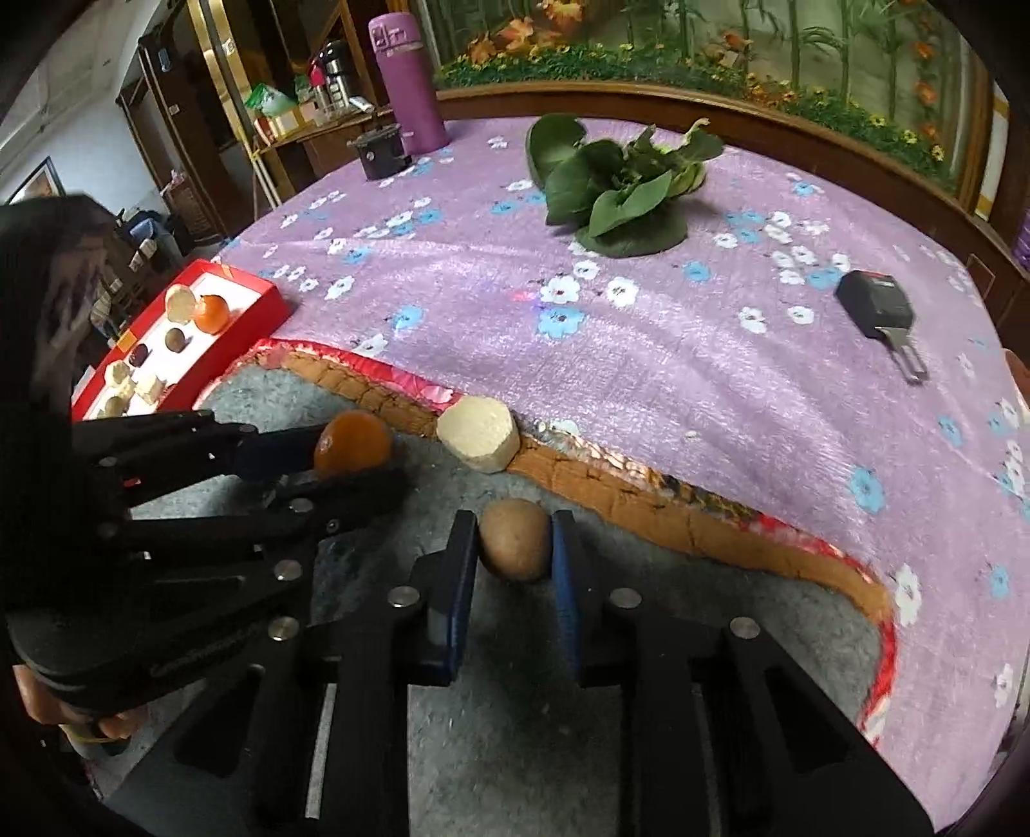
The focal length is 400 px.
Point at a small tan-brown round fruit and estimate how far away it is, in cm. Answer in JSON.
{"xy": [515, 538], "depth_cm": 10.9}
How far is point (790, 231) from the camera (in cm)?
23.0
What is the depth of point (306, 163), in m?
1.59
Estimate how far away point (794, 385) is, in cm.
15.5
